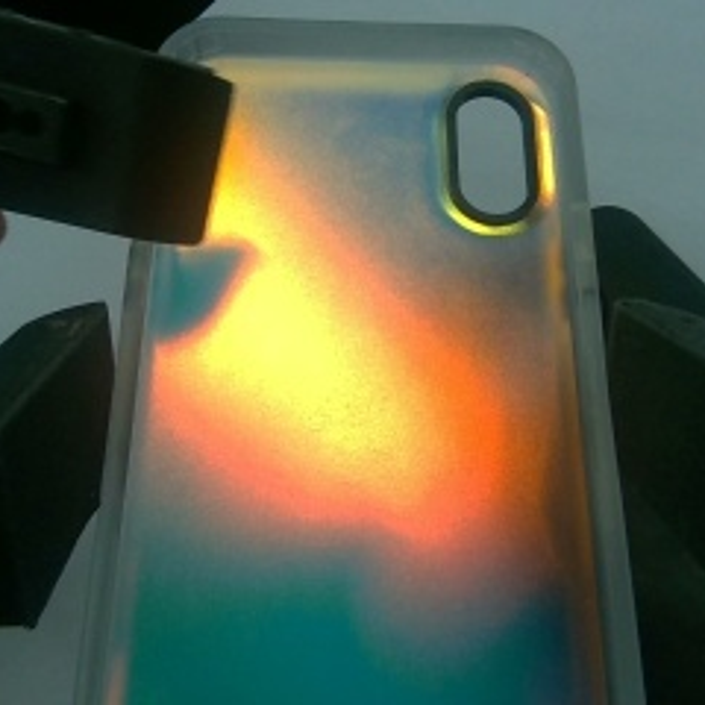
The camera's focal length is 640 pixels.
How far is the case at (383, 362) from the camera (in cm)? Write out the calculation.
Physical span ≈ 6.3 cm
Endpoints: (121, 360), (600, 364)
Span in the image = √((600 − 121)² + (364 − 360)²) = 479 px
Depth = focal length × physical span / span in the image = 640 × 6.3 / 479 = 8.4 cm
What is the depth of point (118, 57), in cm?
6.9
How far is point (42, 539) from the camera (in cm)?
7.5
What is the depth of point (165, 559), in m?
0.08
